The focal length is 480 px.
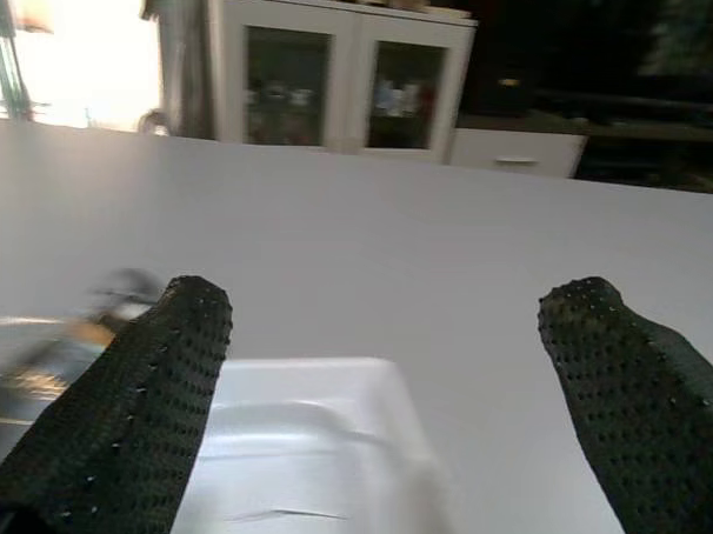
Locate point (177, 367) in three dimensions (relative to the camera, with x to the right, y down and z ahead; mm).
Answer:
(-27, 15, 73)

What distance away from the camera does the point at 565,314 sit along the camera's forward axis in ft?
0.309

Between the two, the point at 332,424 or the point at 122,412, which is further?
the point at 332,424

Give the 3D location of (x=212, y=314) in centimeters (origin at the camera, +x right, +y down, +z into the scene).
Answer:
(-2.7, 0.9, 9.0)

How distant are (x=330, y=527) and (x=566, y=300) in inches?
4.98

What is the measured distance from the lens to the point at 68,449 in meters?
0.056

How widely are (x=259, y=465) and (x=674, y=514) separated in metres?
0.161

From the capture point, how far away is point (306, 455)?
0.656ft

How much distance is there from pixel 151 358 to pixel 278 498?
0.138 metres

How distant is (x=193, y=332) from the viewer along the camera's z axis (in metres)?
0.080

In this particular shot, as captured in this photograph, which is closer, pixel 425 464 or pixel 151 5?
pixel 425 464

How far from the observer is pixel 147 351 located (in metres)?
0.069

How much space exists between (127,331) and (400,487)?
13.6cm

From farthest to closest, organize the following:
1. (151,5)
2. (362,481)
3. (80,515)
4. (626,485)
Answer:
(151,5)
(362,481)
(626,485)
(80,515)

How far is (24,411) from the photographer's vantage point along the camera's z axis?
17.5cm

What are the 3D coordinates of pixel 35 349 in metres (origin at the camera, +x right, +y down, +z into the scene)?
(-0.133, 0.034, 0.198)

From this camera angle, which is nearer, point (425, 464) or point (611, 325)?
point (611, 325)

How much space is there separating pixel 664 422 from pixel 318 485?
0.489 ft

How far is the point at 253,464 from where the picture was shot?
0.195 m

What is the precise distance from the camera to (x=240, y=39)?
113.7 centimetres

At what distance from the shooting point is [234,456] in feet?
0.645

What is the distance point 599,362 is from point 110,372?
7.7 centimetres

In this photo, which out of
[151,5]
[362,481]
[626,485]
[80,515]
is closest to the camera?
[80,515]
